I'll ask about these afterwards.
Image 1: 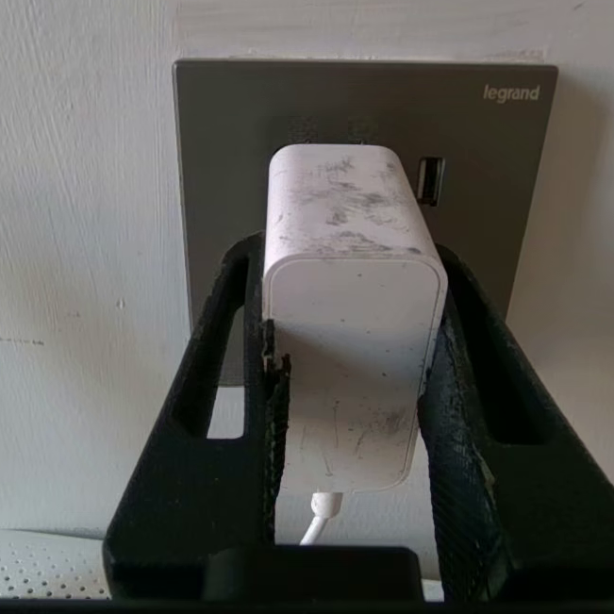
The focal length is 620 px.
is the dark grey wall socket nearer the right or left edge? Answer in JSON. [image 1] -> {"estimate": "right"}
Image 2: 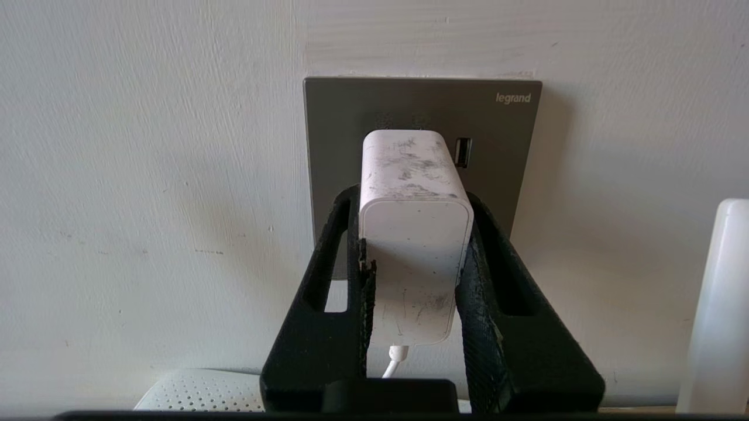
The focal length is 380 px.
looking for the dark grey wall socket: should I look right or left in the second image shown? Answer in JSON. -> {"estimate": "right"}
